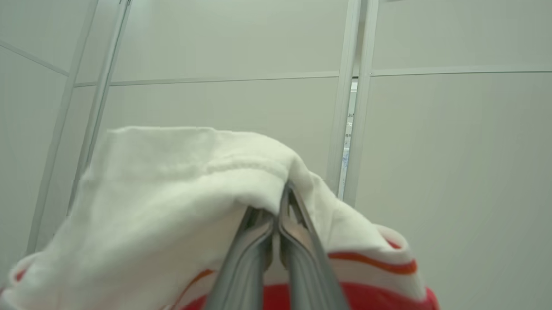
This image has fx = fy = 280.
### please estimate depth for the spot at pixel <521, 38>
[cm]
55.8 centimeters

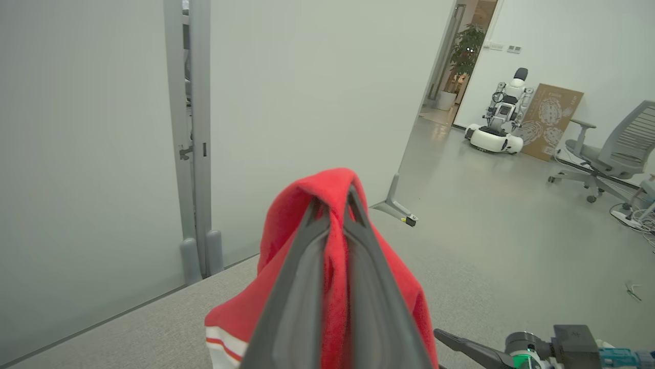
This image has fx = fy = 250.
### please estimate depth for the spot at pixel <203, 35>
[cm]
46.6 centimeters

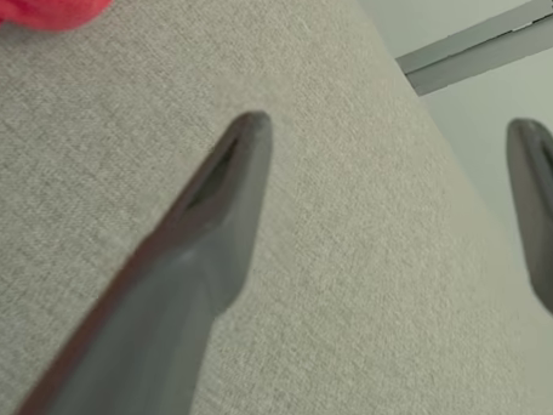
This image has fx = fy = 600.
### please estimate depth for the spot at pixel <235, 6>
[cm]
26.3 centimeters

